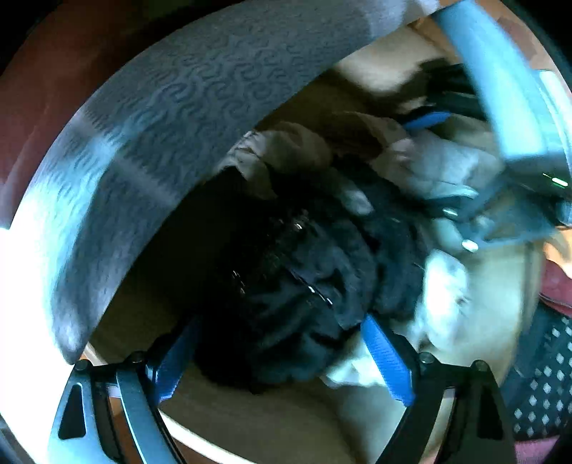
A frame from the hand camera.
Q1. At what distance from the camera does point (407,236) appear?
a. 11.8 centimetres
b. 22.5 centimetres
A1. a.

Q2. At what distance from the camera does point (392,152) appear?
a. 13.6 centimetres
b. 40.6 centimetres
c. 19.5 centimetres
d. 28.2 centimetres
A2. a.

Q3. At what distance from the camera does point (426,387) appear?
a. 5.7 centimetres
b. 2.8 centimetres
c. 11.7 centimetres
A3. a.

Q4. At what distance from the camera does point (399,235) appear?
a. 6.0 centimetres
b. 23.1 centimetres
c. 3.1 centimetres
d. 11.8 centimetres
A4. d.

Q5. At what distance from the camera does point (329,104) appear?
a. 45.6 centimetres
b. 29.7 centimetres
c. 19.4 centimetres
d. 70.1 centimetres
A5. c.

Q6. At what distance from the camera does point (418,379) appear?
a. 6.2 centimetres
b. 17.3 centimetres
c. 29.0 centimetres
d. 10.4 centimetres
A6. a.

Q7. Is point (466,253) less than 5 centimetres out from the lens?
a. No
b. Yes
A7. a.

